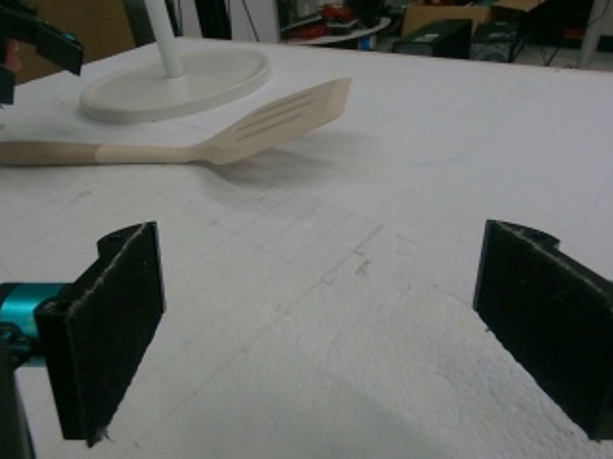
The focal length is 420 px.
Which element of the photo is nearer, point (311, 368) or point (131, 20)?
point (311, 368)

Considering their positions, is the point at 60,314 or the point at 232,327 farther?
the point at 232,327

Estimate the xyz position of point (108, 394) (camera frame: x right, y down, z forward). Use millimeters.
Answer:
(-34, 28, 68)

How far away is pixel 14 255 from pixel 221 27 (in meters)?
1.491

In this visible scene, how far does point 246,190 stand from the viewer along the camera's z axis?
24.7cm

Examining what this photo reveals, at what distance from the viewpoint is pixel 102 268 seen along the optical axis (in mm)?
70

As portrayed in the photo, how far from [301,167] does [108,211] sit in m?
0.122

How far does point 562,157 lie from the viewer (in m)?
0.235

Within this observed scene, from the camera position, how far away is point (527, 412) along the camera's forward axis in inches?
4.90

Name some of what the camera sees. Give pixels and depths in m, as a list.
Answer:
- spatula (188, 153): 0.286 m

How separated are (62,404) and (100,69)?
63.0 centimetres

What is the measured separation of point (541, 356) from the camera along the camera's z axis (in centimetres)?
8.4

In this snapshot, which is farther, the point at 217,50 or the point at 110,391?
the point at 217,50

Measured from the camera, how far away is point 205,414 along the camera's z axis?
0.133 m

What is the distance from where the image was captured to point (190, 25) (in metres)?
1.627

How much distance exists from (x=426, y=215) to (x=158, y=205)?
15.2 cm

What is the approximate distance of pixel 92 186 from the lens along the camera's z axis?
276 millimetres

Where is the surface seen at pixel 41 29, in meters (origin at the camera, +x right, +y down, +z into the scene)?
(-0.198, -0.150, 0.294)
